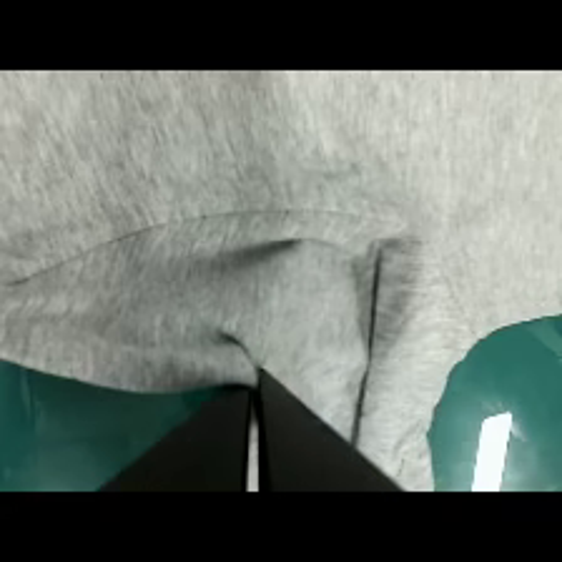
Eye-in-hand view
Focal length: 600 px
For the spot at pixel (101, 149) versus the spot at pixel (43, 420), the deeper object is the spot at pixel (43, 420).
The spot at pixel (38, 395) lies at roughly 0.153 meters from the camera.
Between the spot at pixel (46, 417) and the spot at pixel (79, 196), the lens is nearest to the spot at pixel (79, 196).
The Euclidean distance from the spot at pixel (79, 196) to the spot at pixel (38, 395) measures 0.058 meters.
Measured from the camera, the spot at pixel (66, 149) is 0.119 meters away.
The Euclidean distance from the spot at pixel (101, 149) to the spot at pixel (66, 149) measures 0.007 meters.
